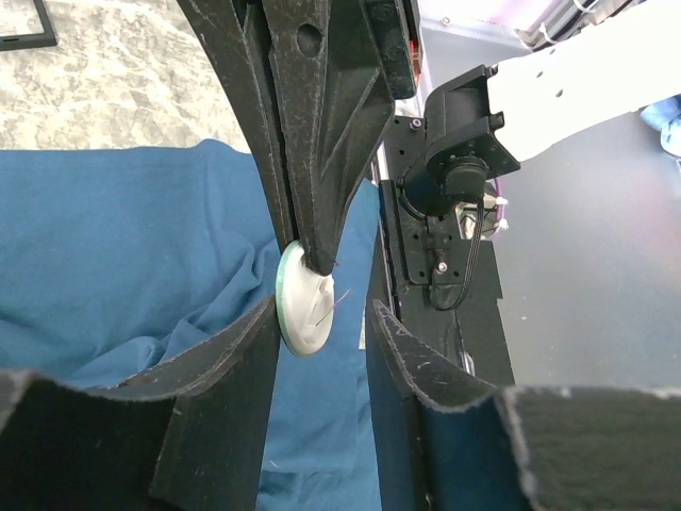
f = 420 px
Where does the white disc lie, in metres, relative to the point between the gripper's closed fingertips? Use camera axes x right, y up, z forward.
-0.006, 0.006, -0.006

